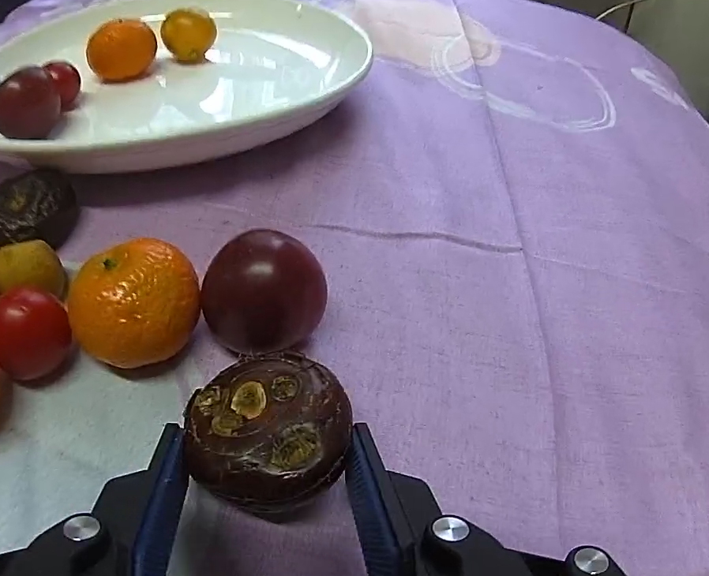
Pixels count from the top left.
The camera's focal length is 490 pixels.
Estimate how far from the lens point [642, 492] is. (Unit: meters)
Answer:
roughly 0.136 meters
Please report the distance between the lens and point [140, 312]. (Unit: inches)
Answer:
roughly 5.1 inches
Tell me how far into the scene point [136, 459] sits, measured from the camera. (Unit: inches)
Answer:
roughly 4.9 inches
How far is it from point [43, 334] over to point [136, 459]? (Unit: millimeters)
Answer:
roughly 48 millimeters
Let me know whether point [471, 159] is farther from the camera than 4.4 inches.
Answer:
yes
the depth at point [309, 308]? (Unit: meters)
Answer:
roughly 0.141 meters
